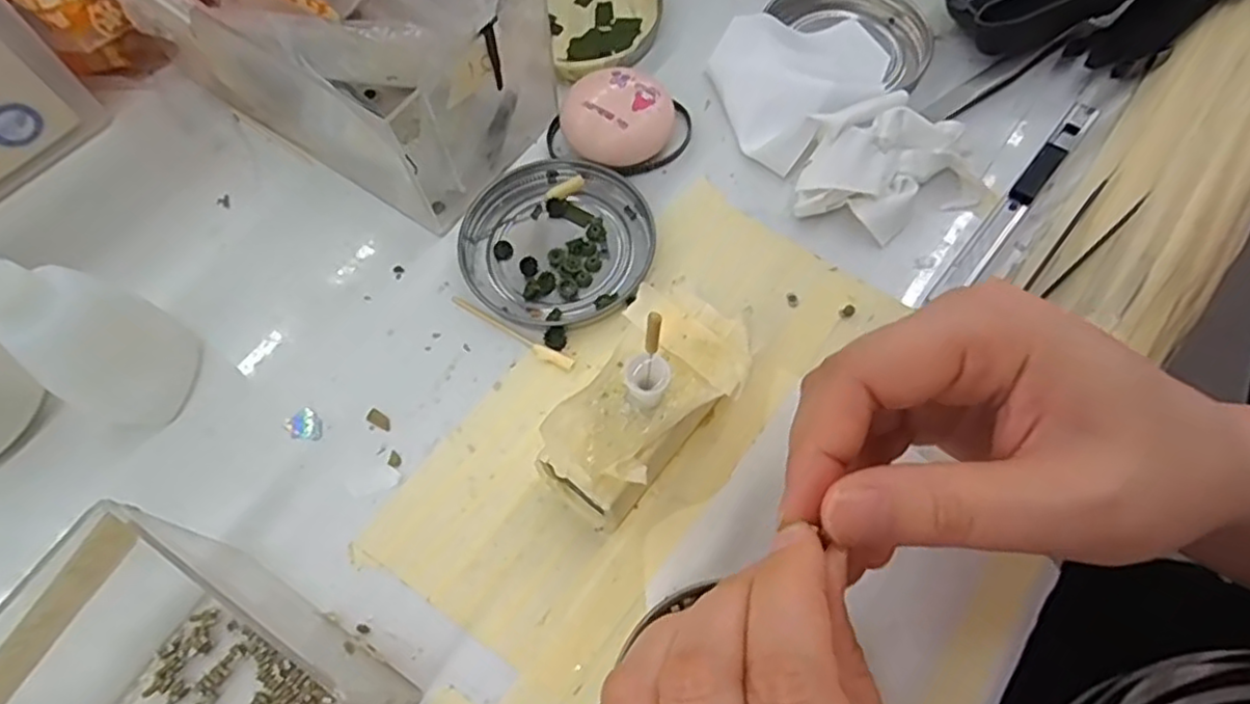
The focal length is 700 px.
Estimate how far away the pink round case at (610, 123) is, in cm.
31.0
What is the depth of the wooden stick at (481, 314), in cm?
28.0
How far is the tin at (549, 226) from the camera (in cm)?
29.4
